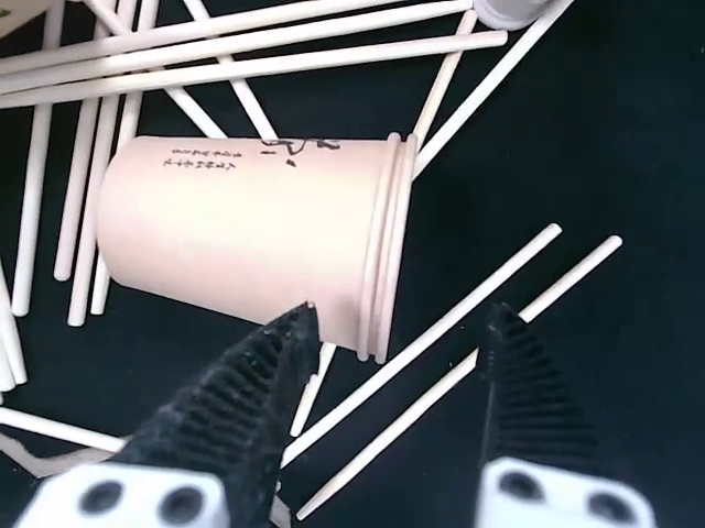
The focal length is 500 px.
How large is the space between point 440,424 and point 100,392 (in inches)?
5.85

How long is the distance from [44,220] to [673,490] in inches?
12.64

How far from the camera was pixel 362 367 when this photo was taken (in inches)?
8.76

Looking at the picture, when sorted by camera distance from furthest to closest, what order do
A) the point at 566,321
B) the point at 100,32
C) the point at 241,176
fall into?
1. the point at 566,321
2. the point at 100,32
3. the point at 241,176

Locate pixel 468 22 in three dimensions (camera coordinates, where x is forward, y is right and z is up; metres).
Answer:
(0.203, 0.050, 0.095)

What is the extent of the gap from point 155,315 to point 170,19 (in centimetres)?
11.7

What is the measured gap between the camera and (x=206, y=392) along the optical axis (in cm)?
9.9

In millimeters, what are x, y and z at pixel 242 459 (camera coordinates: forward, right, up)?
(86, -18, -35)

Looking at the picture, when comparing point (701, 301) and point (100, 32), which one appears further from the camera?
point (701, 301)

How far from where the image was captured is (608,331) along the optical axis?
0.238 meters

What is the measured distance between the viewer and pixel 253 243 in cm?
15.1

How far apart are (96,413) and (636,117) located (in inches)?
10.55

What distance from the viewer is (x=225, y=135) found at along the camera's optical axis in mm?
197

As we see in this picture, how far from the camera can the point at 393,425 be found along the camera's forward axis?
0.227 m

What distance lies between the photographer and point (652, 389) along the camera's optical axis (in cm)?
24.6

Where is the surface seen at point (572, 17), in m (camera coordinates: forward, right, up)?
(0.213, 0.096, 0.102)

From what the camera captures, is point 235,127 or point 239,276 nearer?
point 239,276

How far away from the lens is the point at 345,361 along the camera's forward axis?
22.1 cm

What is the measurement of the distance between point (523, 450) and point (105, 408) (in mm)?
185

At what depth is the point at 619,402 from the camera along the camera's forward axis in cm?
24.4

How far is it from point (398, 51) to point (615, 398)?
19.2 centimetres

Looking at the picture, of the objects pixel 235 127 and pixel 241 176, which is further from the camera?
pixel 235 127

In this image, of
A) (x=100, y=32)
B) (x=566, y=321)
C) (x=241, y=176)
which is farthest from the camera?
(x=566, y=321)
